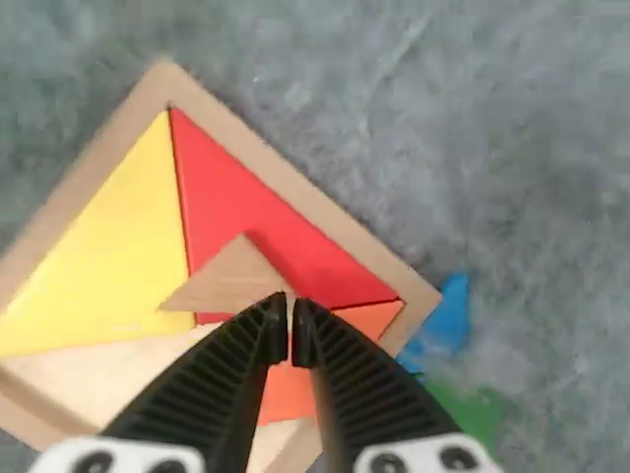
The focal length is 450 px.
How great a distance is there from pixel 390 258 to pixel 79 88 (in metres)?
0.12

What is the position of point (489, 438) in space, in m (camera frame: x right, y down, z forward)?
(0.071, 0.082, 0.177)

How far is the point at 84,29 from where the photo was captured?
0.14 meters

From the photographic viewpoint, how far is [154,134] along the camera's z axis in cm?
14.0

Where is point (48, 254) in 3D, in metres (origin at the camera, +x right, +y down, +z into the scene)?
(-0.081, 0.007, 0.140)

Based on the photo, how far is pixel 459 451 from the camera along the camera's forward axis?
7.7 cm

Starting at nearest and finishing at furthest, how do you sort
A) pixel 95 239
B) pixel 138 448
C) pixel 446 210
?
pixel 138 448
pixel 95 239
pixel 446 210

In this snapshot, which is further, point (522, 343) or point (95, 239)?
point (522, 343)

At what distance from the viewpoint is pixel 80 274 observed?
5.55 inches

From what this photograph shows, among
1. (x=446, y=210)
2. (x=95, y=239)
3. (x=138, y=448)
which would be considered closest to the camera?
(x=138, y=448)

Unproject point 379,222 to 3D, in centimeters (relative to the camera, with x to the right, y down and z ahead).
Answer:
(2.5, -0.3, 16.2)

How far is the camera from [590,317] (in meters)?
0.18

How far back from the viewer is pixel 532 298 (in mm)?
174

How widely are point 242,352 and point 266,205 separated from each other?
0.06 meters

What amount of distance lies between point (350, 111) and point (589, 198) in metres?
0.10

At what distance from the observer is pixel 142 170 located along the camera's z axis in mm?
141

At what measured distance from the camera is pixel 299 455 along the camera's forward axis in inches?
6.32

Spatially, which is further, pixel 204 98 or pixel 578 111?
pixel 578 111

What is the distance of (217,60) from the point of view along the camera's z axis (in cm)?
14.8

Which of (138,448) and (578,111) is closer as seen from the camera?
(138,448)

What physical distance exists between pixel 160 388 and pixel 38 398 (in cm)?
8.6

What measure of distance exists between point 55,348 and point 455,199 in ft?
0.48

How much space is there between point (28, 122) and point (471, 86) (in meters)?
0.15
